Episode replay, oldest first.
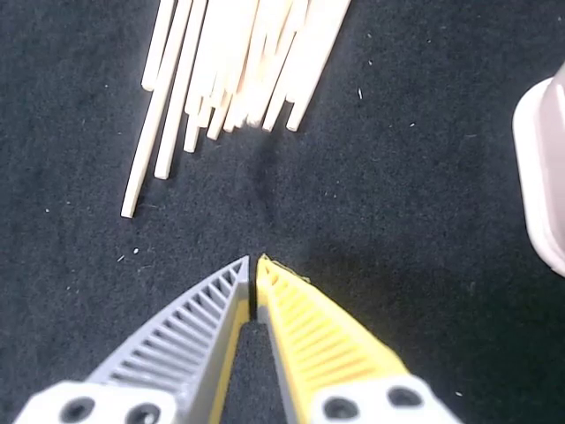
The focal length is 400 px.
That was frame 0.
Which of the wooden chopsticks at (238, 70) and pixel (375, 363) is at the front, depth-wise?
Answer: pixel (375, 363)
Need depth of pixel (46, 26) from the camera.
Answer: 20.7 cm
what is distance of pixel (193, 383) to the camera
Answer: 8.2 cm
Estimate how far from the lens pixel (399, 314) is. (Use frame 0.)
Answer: 13.9 cm
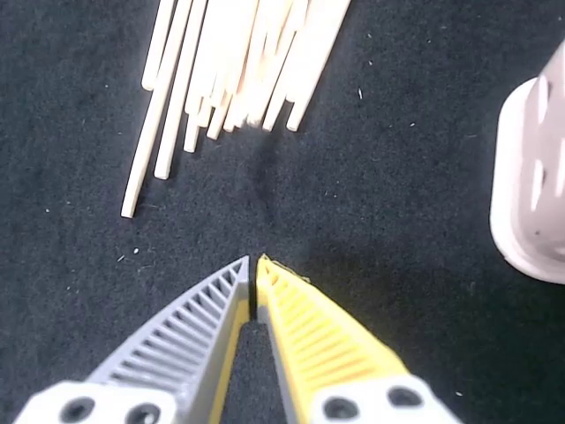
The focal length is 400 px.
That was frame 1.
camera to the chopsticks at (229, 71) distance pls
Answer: 16.5 cm
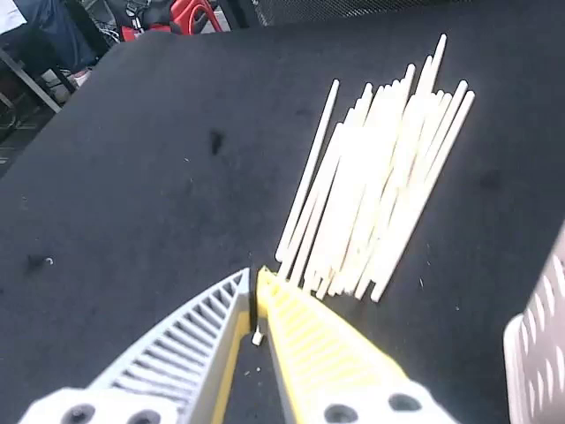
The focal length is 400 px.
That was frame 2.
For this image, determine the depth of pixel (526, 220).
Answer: 24.8 cm
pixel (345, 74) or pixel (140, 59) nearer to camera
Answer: pixel (345, 74)
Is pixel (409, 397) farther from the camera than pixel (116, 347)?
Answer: no
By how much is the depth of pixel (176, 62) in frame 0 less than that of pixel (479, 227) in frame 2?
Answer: 7.5 cm
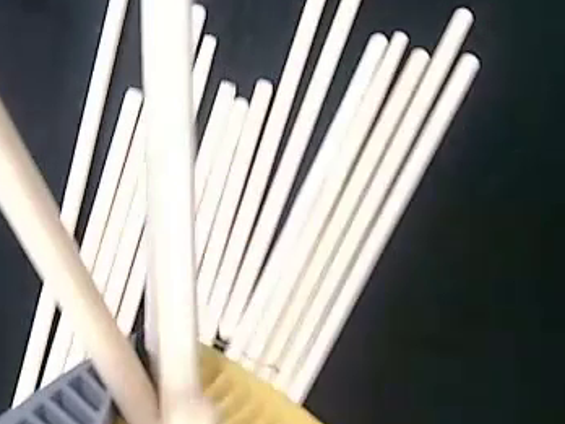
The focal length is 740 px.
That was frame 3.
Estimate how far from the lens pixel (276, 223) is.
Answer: 23.6 cm
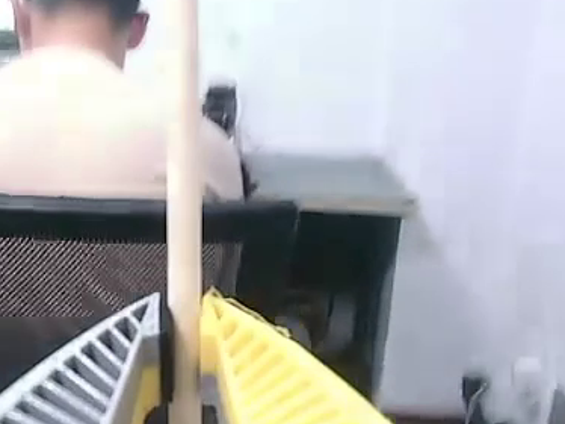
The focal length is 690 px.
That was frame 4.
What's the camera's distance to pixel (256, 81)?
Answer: 186.5 cm
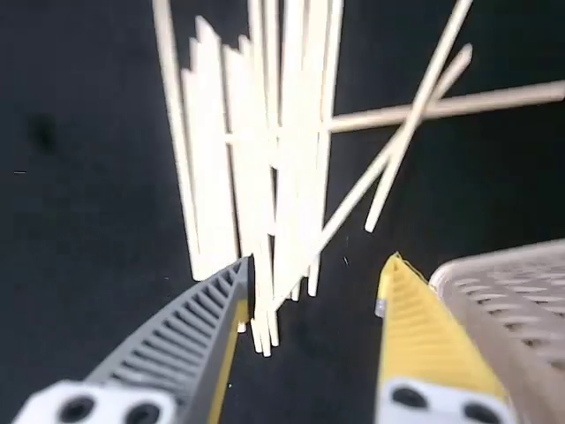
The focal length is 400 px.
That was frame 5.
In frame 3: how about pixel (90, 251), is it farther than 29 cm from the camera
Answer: no
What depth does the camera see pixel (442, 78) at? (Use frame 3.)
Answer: 23.9 cm
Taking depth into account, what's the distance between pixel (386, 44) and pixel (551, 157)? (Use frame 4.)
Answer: 52.4 cm
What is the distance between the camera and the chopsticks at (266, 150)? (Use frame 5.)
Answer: 24.8 cm
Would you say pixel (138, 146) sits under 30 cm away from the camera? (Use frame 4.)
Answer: no
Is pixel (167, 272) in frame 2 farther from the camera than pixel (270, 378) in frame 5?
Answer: yes
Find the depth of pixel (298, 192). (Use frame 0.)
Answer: 15.6 cm
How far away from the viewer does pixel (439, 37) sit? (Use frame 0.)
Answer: 15.8 cm
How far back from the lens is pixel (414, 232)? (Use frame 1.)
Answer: 14.4 cm
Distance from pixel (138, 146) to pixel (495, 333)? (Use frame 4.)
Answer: 130.1 cm
